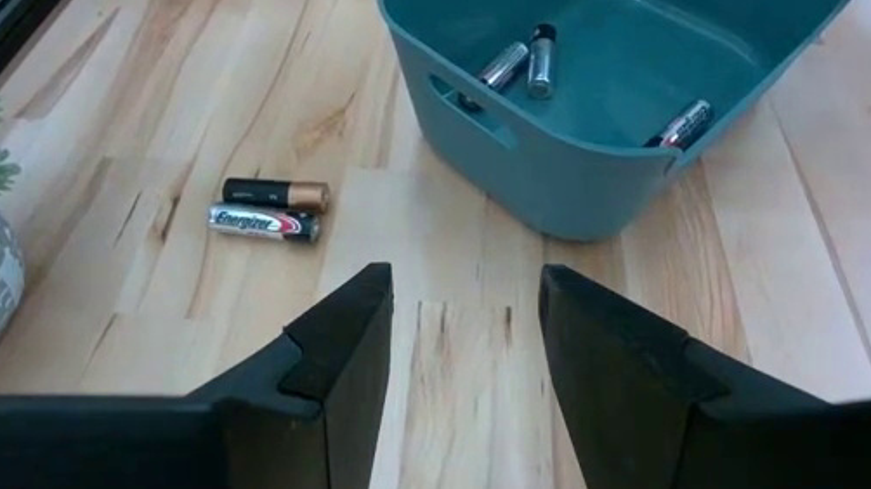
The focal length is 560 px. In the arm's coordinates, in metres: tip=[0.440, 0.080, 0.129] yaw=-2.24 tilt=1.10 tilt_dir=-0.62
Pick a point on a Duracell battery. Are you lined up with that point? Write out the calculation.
Duracell battery: pixel (283, 195)
Going straight down, the gripper lands at: (482, 472)
Gap right in the picture ~ -0.082 m
Gap up in the picture ~ 0.113 m
Picture right, in the arm's axes = (cos(yaw), sin(yaw)) = (cos(-2.24), sin(-2.24)) = (-0.620, -0.784)
Picture up, in the arm's axes = (-sin(yaw), cos(yaw)) = (0.784, -0.620)
Move = gap right * picture right + gap up * picture up = -0.082 * (-0.620, -0.784) + 0.113 * (0.784, -0.620) = (0.139, -0.006) m
Target = tip + move = (0.440, 0.080) + (0.139, -0.006) = (0.579, 0.074) m
Distance to move = sqrt(0.139**2 + (-0.006)**2) = 0.139 m
Lined up (within 0.02 m)? 0.139 >= 0.02, so no
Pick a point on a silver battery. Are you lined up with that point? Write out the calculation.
Silver battery: pixel (542, 49)
Going straight down, the gripper lands at: (482, 472)
Gap right in the picture ~ 0.048 m
Gap up in the picture ~ 0.204 m
Picture right, in the arm's axes = (cos(yaw), sin(yaw)) = (cos(-2.24), sin(-2.24)) = (-0.620, -0.784)
Picture up, in the arm's axes = (-sin(yaw), cos(yaw)) = (0.784, -0.620)
Move = gap right * picture right + gap up * picture up = 0.048 * (-0.620, -0.784) + 0.204 * (0.784, -0.620) = (0.130, -0.164) m
Target = tip + move = (0.440, 0.080) + (0.130, -0.164) = (0.570, -0.084) m
Distance to move = sqrt(0.130**2 + (-0.164)**2) = 0.209 m
Lined up (within 0.02 m)? 0.209 >= 0.02, so no
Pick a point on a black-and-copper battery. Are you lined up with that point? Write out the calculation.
Black-and-copper battery: pixel (684, 129)
Going straight down, the gripper lands at: (482, 472)
Gap right in the picture ~ 0.106 m
Gap up in the picture ~ 0.143 m
Picture right, in the arm's axes = (cos(yaw), sin(yaw)) = (cos(-2.24), sin(-2.24)) = (-0.620, -0.784)
Picture up, in the arm's axes = (-sin(yaw), cos(yaw)) = (0.784, -0.620)
Move = gap right * picture right + gap up * picture up = 0.106 * (-0.620, -0.784) + 0.143 * (0.784, -0.620) = (0.046, -0.172) m
Target = tip + move = (0.440, 0.080) + (0.046, -0.172) = (0.486, -0.092) m
Distance to move = sqrt(0.046**2 + (-0.172)**2) = 0.178 m
Lined up (within 0.02 m)? 0.178 >= 0.02, so no
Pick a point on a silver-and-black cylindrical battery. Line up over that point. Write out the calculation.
Silver-and-black cylindrical battery: pixel (233, 219)
Going straight down, the gripper lands at: (482, 472)
Gap right in the picture ~ -0.103 m
Gap up in the picture ~ 0.102 m
Picture right, in the arm's axes = (cos(yaw), sin(yaw)) = (cos(-2.24), sin(-2.24)) = (-0.620, -0.784)
Picture up, in the arm's axes = (-sin(yaw), cos(yaw)) = (0.784, -0.620)
Move = gap right * picture right + gap up * picture up = -0.103 * (-0.620, -0.784) + 0.102 * (0.784, -0.620) = (0.144, 0.018) m
Target = tip + move = (0.440, 0.080) + (0.144, 0.018) = (0.584, 0.098) m
Distance to move = sqrt(0.144**2 + 0.018**2) = 0.145 m
Lined up before the move (within 0.02 m)? 0.145 >= 0.02, so no
